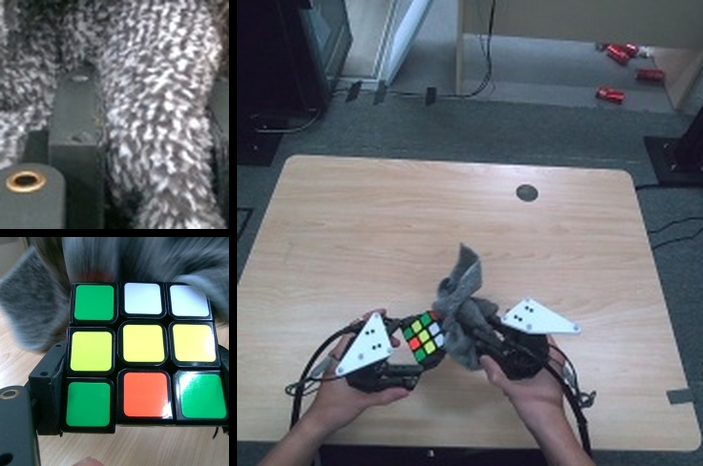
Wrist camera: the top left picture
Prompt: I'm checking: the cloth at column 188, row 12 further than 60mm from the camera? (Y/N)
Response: Y

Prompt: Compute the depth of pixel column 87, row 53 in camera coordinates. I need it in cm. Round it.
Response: 9cm

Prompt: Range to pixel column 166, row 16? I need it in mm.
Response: 84mm

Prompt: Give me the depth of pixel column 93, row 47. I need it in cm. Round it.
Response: 9cm

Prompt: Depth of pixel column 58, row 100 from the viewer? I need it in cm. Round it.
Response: 8cm

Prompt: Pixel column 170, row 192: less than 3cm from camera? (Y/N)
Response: N

